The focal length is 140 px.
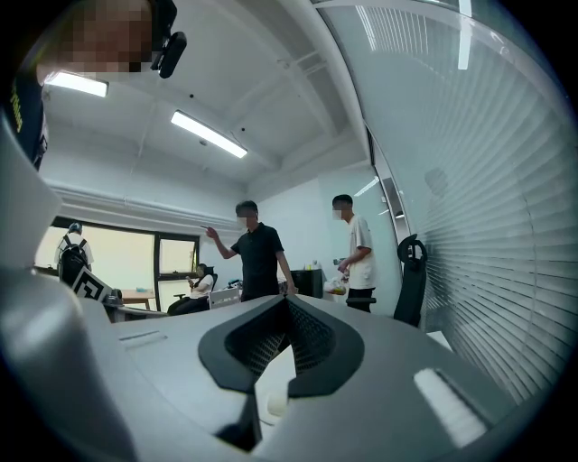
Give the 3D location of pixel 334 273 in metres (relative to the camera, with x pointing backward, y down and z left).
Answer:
(-2.056, 0.754, -0.772)

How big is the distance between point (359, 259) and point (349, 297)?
0.414 metres

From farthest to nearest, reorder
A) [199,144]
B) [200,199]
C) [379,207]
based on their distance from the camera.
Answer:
[200,199]
[199,144]
[379,207]

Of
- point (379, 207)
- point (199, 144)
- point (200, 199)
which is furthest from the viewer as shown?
point (200, 199)

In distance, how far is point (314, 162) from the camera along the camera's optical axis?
103.47 inches

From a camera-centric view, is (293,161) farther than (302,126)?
Yes

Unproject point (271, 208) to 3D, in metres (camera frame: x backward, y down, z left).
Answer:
(-3.053, -0.423, 0.353)

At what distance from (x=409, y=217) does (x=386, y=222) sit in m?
1.073

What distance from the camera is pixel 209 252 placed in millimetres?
2839

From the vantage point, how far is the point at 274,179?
3.248m

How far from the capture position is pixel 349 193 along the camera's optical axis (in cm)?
207.1

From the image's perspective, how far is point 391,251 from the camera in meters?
1.606

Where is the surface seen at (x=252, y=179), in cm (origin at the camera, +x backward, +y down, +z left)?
(-371.7, -139.5, 99.2)

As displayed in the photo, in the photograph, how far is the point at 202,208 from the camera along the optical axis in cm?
280.9

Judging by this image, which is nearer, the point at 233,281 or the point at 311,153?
the point at 233,281

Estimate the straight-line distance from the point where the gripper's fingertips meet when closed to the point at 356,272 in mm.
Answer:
1273

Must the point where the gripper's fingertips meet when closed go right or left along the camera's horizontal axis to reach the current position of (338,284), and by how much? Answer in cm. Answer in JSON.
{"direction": "right", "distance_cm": 53.2}

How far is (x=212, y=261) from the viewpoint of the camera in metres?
2.841

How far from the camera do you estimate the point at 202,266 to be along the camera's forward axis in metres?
2.110

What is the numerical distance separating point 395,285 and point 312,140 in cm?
315.1

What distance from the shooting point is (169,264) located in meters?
2.271

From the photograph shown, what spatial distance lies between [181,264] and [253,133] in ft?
10.362

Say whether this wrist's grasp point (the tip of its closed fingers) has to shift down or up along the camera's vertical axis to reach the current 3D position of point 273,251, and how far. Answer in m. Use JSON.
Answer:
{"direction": "down", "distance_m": 0.150}

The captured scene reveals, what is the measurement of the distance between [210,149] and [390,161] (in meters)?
3.100

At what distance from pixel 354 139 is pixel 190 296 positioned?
13.098 feet

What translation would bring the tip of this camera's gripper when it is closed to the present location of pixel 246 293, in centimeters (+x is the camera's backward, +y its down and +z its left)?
(-102.0, 54.9, 36.2)
